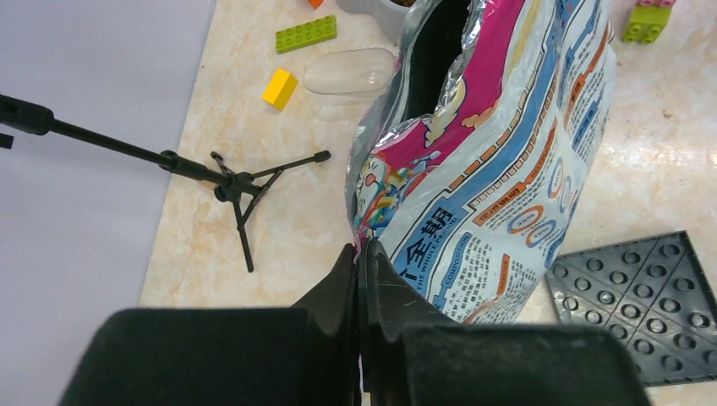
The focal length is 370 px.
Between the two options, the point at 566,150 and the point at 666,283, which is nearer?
the point at 566,150

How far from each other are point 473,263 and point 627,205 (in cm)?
26.3

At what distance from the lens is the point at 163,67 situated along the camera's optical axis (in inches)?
21.72

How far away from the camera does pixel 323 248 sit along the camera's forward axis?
0.47m

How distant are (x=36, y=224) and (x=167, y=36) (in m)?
0.32

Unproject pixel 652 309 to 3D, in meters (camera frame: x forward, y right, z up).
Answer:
(0.336, 0.268, -0.099)

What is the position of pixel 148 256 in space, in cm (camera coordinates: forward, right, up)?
(56.5, -33.7, -8.3)

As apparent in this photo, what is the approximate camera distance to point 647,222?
357 millimetres

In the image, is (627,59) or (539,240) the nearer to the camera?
(539,240)

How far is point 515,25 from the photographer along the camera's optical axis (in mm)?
126

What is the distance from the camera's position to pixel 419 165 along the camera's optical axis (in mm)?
139

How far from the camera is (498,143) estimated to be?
15.2 centimetres

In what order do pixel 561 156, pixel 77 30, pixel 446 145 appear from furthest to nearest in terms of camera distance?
pixel 77 30
pixel 561 156
pixel 446 145

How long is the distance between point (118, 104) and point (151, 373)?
0.58m

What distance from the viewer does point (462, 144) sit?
0.461 feet

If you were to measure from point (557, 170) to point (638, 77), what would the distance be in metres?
0.28

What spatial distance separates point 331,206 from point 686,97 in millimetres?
399

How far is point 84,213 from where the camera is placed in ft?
1.55

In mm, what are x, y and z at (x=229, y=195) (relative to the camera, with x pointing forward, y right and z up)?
(446, -165, 9)

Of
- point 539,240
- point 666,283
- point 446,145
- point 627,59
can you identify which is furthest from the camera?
point 627,59

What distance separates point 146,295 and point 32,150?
0.25m

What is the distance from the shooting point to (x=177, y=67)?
0.57 meters

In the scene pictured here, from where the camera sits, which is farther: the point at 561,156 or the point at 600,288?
the point at 600,288
